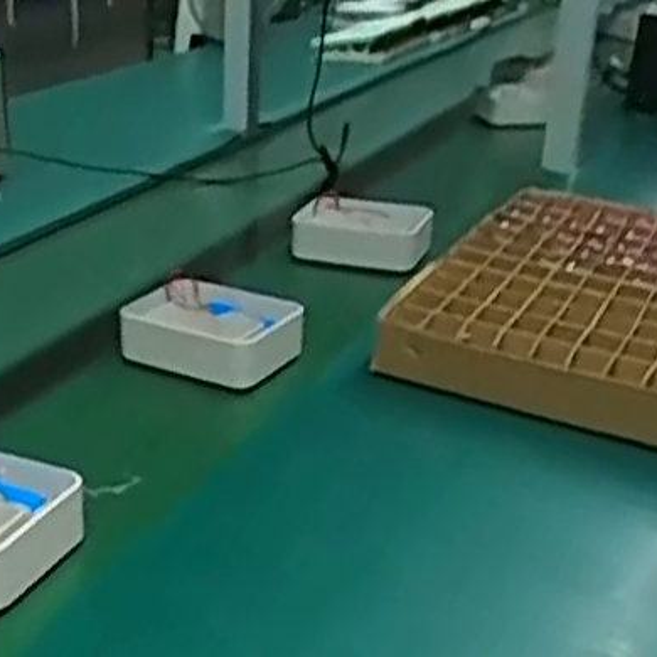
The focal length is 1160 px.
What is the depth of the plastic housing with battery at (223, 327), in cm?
96.0
